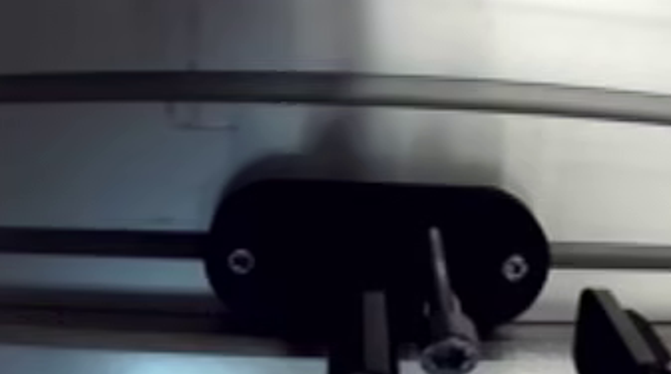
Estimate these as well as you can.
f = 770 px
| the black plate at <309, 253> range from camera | 0.224 m |
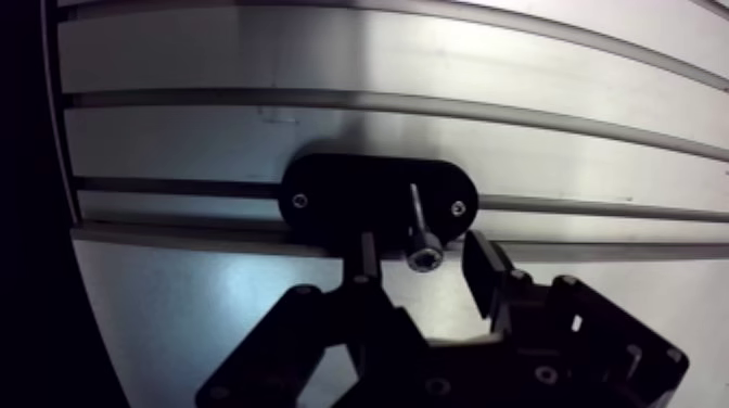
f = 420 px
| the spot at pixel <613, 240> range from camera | 0.237 m |
